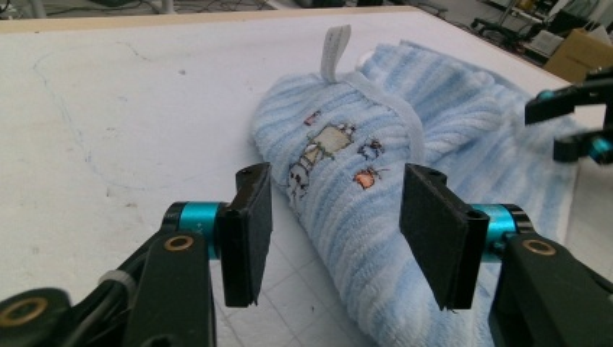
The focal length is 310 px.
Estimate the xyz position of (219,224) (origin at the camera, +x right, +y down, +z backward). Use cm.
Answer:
(-2.0, 1.2, -7.3)

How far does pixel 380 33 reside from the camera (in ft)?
1.49

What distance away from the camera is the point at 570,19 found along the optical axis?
2876 mm

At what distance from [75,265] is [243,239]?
11.0cm

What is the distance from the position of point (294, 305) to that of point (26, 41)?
0.29 metres

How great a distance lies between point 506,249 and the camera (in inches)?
2.65

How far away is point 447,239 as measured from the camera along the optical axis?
7.6 centimetres

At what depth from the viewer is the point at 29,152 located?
0.17m

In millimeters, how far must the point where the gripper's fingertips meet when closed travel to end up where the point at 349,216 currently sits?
36

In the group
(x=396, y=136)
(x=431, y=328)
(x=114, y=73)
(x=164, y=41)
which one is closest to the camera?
(x=431, y=328)

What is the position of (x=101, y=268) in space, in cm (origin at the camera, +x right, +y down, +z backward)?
(-9.1, 4.2, -13.8)

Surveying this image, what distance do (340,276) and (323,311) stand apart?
0.060 ft

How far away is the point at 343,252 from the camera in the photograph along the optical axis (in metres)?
0.14

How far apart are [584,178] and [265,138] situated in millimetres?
300

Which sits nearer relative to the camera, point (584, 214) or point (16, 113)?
point (16, 113)

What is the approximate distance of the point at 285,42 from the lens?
1.167ft

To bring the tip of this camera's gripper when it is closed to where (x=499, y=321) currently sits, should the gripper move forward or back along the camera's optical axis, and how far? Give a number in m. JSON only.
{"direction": "back", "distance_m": 0.045}

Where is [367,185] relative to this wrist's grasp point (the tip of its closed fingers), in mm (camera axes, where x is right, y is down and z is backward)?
(21, -1, -45)

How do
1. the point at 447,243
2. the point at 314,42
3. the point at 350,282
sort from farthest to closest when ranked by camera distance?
the point at 314,42 → the point at 350,282 → the point at 447,243

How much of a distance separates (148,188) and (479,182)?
228mm

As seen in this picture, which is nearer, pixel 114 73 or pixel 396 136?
pixel 396 136

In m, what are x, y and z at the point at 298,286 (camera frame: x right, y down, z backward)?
(-0.004, 0.055, -0.152)

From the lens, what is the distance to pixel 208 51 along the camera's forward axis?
11.84 inches

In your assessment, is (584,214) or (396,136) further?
(584,214)

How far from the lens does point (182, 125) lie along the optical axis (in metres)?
0.22

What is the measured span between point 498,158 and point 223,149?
8.80 inches

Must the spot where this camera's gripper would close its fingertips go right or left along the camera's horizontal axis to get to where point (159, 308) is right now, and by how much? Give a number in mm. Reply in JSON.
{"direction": "left", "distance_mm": 33}
